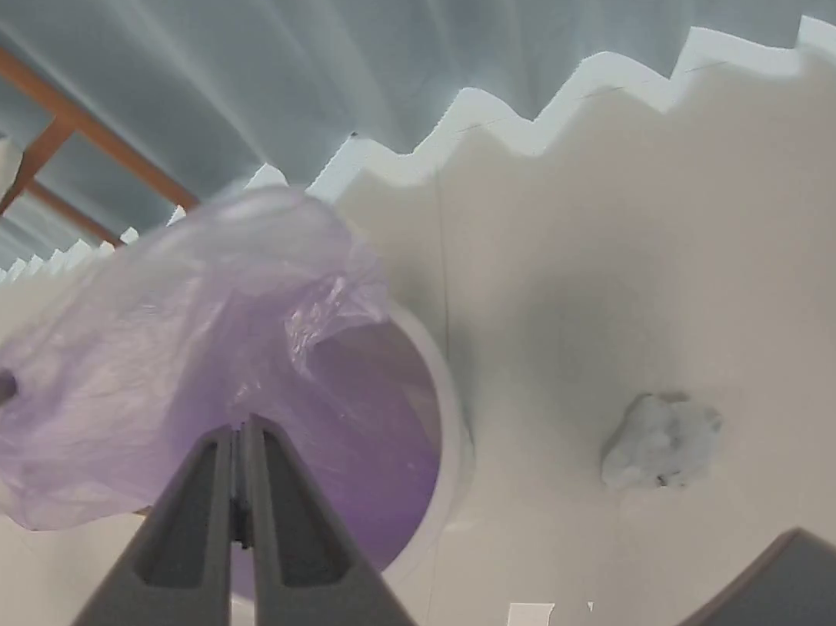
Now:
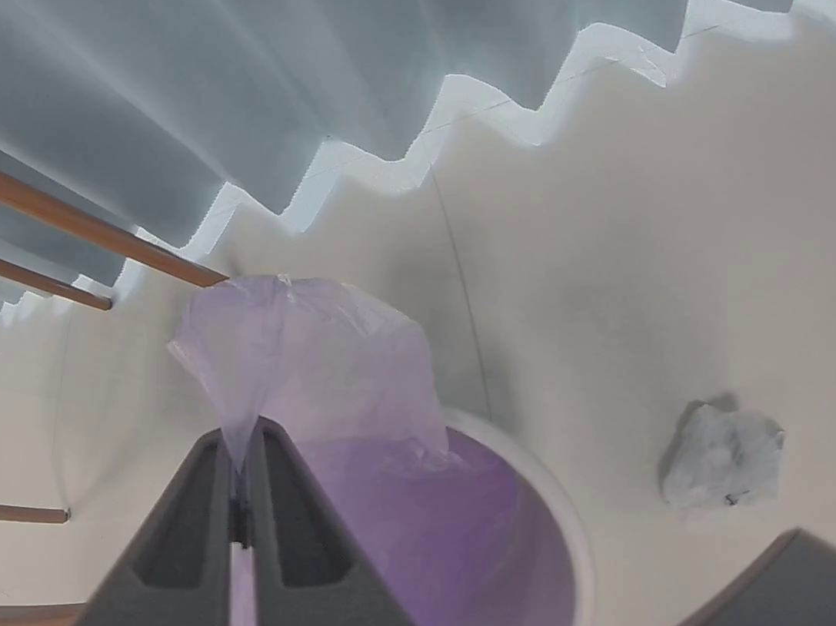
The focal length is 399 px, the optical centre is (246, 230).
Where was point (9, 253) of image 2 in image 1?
[69, 195]
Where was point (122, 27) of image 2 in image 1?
[190, 16]
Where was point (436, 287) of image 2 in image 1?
[420, 265]
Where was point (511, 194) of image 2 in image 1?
[500, 195]
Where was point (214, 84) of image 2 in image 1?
[258, 72]
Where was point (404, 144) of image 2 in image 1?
[412, 142]
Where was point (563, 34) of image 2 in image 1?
[560, 57]
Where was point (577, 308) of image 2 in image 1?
[543, 297]
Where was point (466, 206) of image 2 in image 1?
[459, 201]
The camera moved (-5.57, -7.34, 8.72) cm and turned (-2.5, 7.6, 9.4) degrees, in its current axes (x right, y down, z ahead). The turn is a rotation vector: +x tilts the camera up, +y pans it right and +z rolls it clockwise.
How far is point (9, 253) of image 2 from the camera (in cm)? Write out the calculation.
Same point in image 1: (69, 195)
Lens distortion: too large to triangulate
Depth ≈ 64.2 cm
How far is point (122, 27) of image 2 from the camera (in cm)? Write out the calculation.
Same point in image 1: (190, 16)
Lens distortion: too large to triangulate
Depth ≈ 34.7 cm
